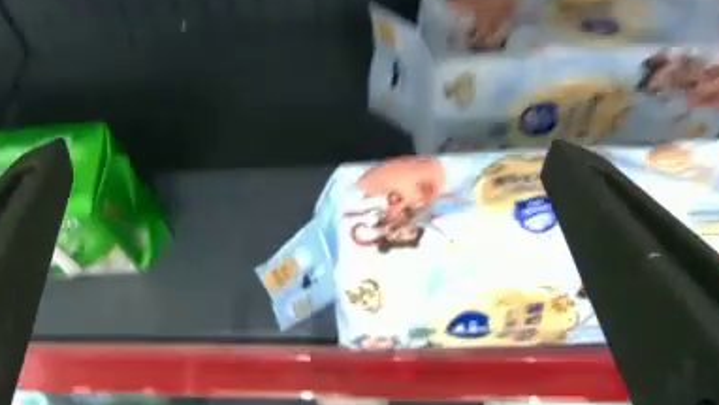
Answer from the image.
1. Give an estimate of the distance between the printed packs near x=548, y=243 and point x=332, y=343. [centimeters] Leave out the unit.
14.9
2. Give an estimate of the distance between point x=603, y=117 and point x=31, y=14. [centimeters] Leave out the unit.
47.0
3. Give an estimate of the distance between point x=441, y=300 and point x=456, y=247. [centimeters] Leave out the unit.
3.1
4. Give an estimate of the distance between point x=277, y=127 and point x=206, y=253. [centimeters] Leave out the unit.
11.9
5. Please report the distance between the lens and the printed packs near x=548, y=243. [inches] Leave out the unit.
12.2
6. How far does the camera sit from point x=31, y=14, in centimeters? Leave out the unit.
51.1
